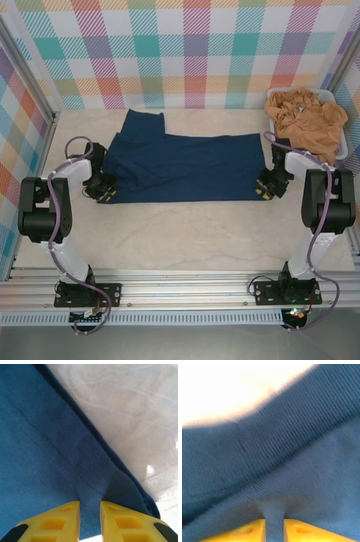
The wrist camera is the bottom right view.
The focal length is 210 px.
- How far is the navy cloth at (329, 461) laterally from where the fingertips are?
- Right by 2.1 centimeters
